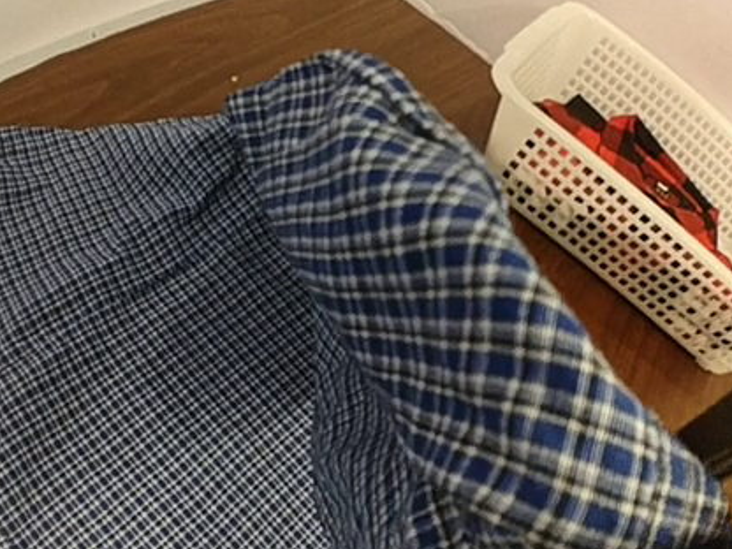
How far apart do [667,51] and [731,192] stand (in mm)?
162

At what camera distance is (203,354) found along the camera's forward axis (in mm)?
306

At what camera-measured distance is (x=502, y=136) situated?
1.348 feet

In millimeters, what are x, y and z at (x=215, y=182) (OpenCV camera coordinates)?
(-97, -59, 370)

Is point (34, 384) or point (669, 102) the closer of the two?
point (34, 384)

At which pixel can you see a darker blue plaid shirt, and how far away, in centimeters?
[477, 352], 7.8 centimeters

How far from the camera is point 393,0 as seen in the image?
1.952 feet

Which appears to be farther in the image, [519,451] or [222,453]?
[222,453]

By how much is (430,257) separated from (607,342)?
38.4 cm

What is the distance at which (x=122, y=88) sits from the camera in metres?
0.393

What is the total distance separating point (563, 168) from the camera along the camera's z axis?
1.282 feet

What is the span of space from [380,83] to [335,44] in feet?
1.426

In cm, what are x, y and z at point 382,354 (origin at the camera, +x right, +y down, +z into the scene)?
(0.3, 1.3, 9.2)

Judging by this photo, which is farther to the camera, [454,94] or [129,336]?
[454,94]

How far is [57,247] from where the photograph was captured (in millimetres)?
303

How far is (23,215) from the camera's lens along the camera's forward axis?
0.306 meters

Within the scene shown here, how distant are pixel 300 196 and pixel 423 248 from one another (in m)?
0.033

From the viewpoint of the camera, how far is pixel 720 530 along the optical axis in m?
0.064
